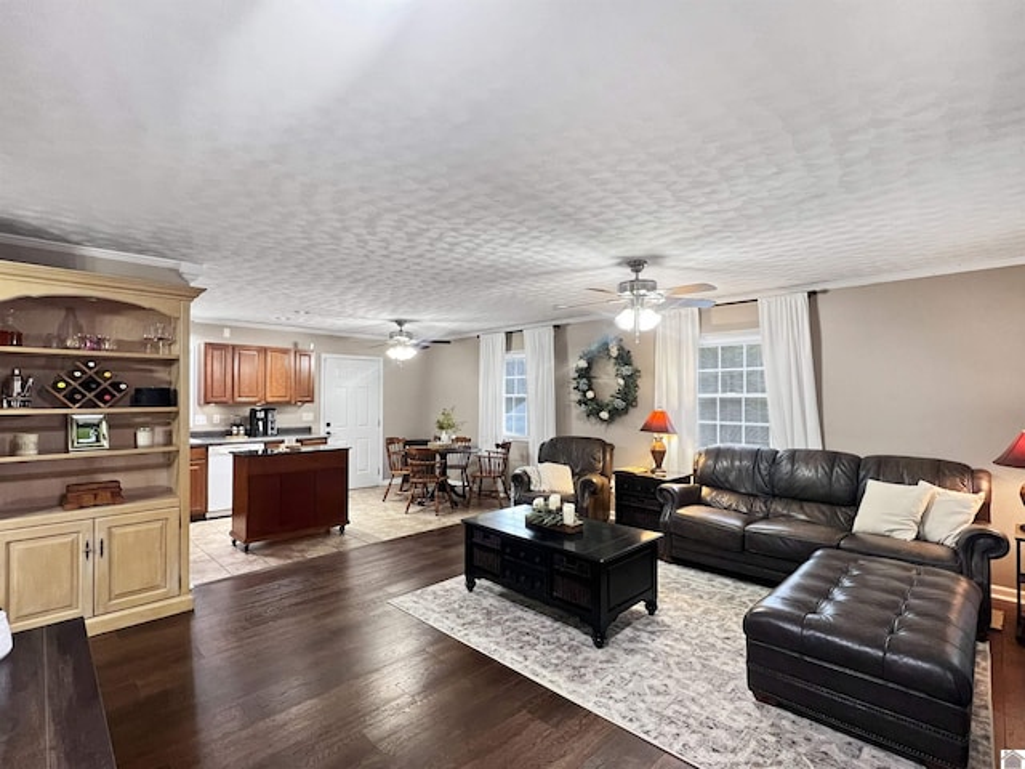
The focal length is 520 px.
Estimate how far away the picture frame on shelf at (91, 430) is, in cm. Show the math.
Opposite edges: (67, 434), (109, 434)
True span ≈ 28.3 cm
Span in pixels = 109 - 67 = 42 px
Distance = focal length · true span / span in pixels = 520 · 28.3 / 42 = 350.4 cm
